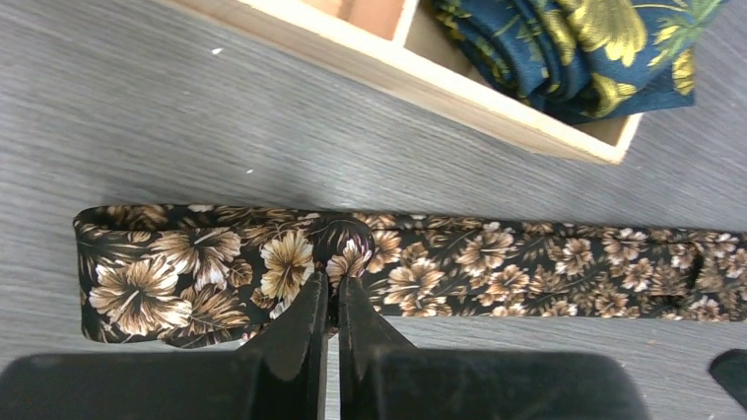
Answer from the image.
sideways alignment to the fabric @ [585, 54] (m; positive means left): -0.078
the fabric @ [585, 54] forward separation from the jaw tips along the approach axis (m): 0.042
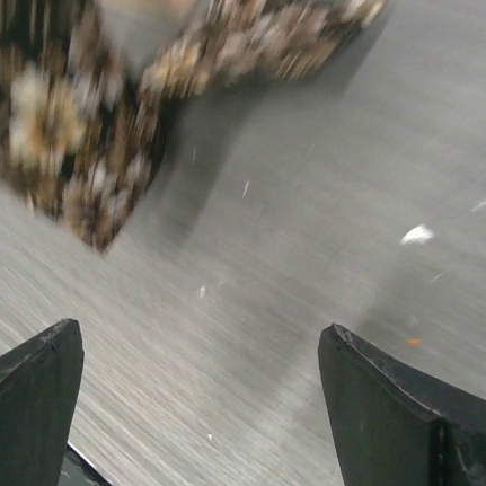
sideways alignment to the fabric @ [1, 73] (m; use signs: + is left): 0.067
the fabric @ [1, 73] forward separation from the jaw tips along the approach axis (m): 0.077
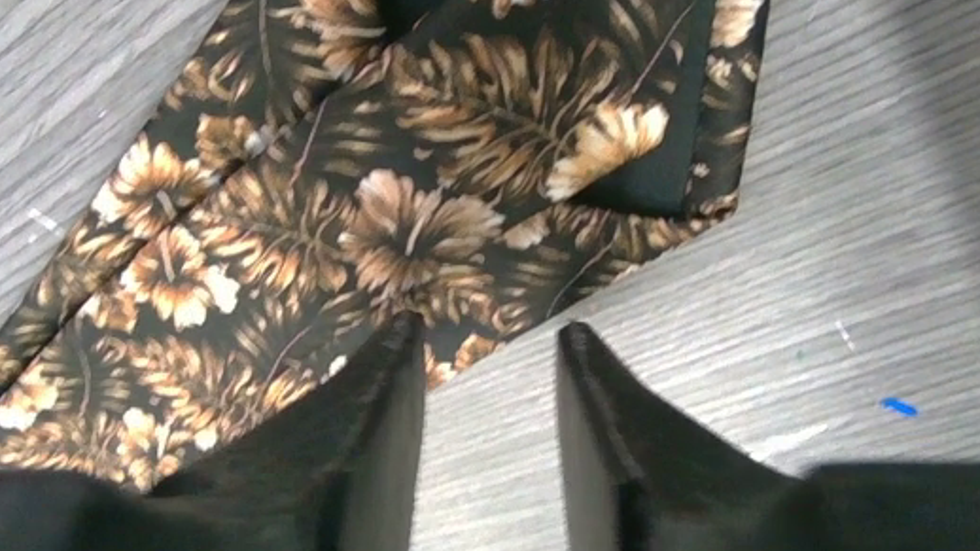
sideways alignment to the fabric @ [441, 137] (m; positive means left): 0.006
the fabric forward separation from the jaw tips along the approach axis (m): 0.010
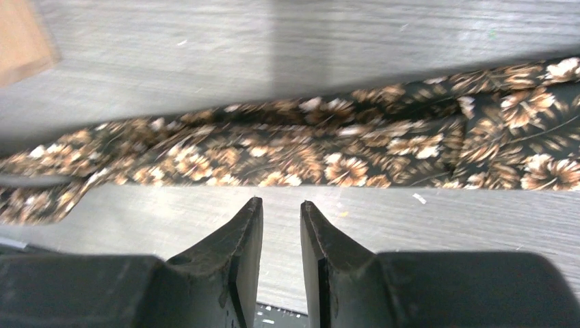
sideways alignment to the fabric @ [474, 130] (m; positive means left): -0.085
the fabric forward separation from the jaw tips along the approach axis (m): 0.012
